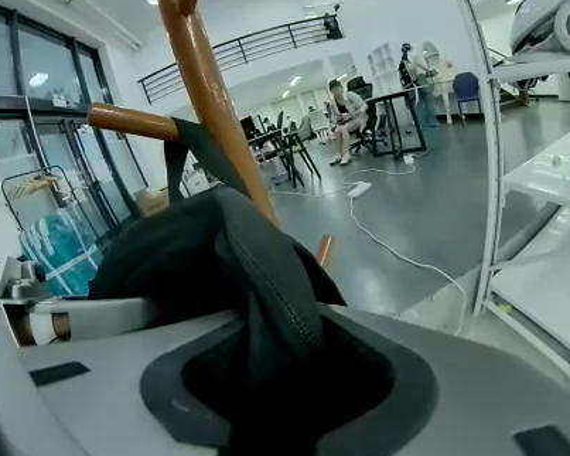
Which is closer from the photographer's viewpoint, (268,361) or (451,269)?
(268,361)

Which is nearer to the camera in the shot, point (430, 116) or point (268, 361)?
point (268, 361)

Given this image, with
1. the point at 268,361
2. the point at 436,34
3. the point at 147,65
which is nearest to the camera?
the point at 268,361

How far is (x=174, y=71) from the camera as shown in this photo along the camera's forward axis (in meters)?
4.161

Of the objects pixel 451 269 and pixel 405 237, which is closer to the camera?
pixel 451 269

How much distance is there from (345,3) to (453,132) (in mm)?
4785

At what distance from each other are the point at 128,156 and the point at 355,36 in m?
6.118

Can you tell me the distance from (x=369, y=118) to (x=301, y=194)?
1.447 meters

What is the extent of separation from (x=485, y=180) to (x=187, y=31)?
187.3 cm

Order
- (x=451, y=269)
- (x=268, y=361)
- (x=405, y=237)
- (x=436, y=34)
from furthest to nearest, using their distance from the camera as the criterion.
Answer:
1. (x=436, y=34)
2. (x=405, y=237)
3. (x=451, y=269)
4. (x=268, y=361)

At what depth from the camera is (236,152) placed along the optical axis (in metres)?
0.159

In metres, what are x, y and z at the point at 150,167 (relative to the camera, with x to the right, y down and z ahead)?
(-3.000, -1.259, 4.168)

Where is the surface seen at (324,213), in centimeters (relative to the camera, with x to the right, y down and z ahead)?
(32.5, -11.9, 172.3)

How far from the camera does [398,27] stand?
283.2cm

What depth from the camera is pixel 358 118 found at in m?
2.554

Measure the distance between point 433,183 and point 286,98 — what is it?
4.819 meters

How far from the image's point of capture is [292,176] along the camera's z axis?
2815 millimetres

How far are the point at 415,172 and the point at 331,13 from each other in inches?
232.25

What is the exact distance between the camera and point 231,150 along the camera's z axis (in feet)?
0.514

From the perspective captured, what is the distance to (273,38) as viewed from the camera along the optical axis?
4.298 meters

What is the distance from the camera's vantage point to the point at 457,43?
2.059m

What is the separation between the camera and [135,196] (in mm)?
3724

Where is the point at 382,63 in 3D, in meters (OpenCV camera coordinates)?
(2.153, -3.563, 3.563)
